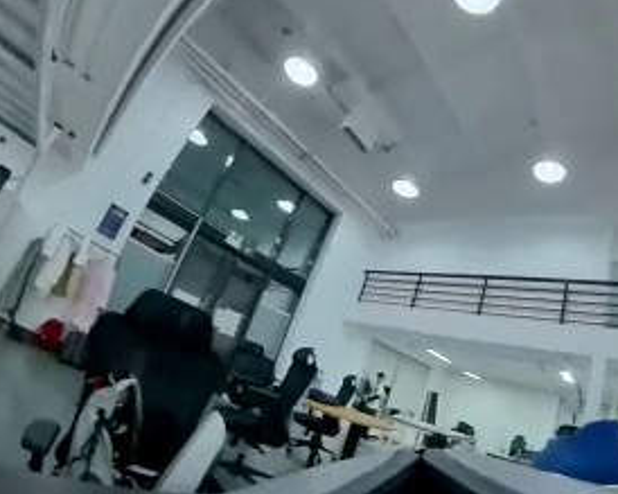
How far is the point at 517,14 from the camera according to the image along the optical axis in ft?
11.700

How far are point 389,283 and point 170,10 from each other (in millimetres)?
6318

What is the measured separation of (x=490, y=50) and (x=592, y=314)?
4.379 m

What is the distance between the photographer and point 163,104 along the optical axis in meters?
5.296

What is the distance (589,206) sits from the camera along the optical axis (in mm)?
4919

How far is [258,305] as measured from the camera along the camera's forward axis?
6548 mm

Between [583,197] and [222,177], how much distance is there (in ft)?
22.296

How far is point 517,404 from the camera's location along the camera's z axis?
19.543 ft

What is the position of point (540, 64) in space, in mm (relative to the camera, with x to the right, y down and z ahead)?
(3146, -2822, 3914)

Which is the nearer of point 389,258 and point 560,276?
point 560,276

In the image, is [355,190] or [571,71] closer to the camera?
[571,71]

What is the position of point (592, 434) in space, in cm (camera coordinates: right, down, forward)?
(16.4, 11.4, 13.7)

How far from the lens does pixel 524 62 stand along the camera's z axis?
4022 mm

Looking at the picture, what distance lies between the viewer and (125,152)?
4.959m

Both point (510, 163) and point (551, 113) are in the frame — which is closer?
point (551, 113)

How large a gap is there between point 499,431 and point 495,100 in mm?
6763

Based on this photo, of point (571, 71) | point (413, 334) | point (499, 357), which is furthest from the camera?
point (413, 334)

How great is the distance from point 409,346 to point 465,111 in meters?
4.912

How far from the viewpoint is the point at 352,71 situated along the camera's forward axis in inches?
219.53

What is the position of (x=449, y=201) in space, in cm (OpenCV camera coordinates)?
(308.2, -107.5, 711.7)

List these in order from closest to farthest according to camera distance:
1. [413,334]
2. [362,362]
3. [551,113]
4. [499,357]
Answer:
[551,113], [499,357], [413,334], [362,362]

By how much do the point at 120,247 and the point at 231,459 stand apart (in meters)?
3.499

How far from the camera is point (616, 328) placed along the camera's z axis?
3.536 m
